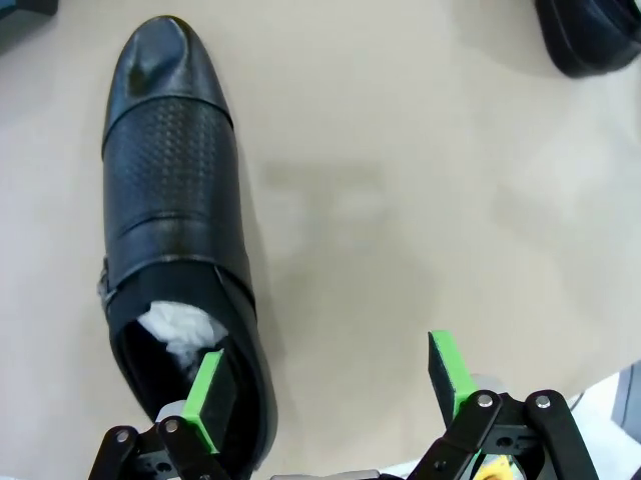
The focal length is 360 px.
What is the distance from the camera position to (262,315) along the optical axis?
0.24 m

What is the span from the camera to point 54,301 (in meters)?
0.22

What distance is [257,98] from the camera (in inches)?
8.68

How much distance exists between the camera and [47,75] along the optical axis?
7.70 inches

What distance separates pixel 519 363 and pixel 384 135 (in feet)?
0.72

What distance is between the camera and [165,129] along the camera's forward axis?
6.55 inches

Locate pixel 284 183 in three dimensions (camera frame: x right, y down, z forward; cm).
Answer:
(-2.4, -4.0, 22.9)

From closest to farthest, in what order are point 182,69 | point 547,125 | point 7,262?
point 182,69 < point 7,262 < point 547,125

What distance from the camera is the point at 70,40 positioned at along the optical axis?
0.638ft

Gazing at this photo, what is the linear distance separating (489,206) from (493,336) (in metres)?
0.10

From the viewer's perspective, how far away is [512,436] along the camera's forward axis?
3.34 inches

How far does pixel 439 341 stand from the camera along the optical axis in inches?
4.99

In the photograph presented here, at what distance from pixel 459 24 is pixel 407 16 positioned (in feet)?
0.14

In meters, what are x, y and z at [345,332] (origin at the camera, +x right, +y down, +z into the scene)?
(0.015, 0.060, 0.247)

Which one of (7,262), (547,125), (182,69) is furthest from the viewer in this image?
(547,125)

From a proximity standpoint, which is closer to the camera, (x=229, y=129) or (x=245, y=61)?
(x=229, y=129)

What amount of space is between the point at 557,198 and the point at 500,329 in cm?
11.8

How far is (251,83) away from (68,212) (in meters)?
0.16

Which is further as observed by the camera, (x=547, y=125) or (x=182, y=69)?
(x=547, y=125)

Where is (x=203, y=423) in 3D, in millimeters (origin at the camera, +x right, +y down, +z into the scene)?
(-38, 56, 101)

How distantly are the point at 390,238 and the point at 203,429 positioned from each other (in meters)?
0.18

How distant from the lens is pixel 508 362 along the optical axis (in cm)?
26.8

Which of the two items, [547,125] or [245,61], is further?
[547,125]
